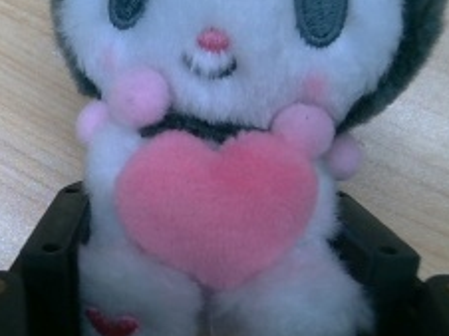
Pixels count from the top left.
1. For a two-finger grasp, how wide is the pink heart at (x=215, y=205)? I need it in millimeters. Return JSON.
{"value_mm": 27}
